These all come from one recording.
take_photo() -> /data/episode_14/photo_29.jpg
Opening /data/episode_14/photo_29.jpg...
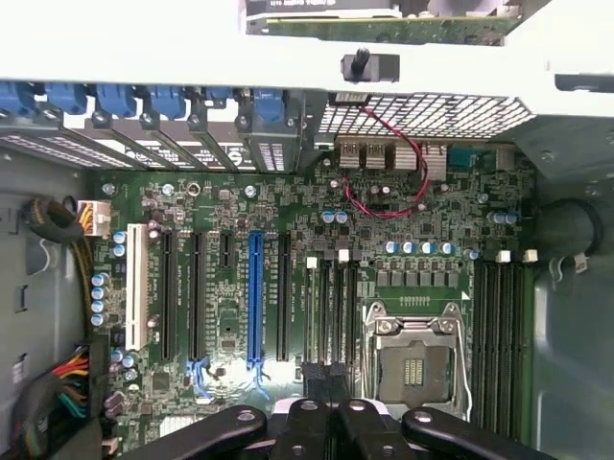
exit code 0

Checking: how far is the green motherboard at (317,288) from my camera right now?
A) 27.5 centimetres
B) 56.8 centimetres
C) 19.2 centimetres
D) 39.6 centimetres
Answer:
A
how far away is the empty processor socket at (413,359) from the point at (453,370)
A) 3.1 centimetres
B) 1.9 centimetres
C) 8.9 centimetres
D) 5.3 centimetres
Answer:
A
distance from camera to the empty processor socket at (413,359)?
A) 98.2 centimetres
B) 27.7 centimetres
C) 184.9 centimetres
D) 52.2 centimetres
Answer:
B
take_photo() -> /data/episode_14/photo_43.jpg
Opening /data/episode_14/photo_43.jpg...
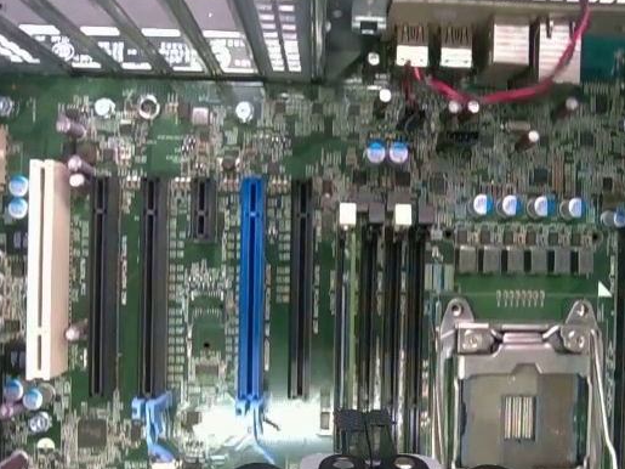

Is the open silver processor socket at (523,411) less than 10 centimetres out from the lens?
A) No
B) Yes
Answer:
A
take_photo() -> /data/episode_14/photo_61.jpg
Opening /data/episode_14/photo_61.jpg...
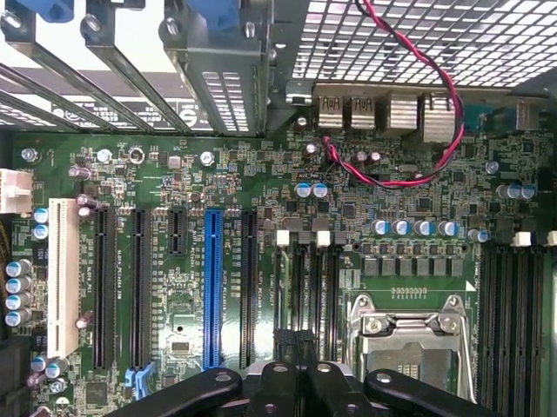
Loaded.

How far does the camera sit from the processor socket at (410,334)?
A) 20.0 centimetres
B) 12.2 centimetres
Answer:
A
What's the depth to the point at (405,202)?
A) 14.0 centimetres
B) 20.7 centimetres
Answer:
B
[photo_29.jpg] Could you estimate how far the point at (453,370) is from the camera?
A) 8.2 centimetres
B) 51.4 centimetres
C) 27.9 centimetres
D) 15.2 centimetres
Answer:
C
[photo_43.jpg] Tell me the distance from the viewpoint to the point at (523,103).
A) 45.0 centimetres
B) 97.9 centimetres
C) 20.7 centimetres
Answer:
C
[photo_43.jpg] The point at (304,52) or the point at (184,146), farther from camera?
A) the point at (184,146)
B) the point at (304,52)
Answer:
A
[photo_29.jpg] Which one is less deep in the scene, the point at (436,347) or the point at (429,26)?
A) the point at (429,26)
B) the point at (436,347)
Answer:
A
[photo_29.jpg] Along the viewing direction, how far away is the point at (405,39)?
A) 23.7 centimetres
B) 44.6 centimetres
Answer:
A
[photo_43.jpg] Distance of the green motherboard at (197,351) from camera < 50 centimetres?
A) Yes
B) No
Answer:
A
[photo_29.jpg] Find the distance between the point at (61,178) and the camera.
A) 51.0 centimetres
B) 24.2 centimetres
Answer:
B
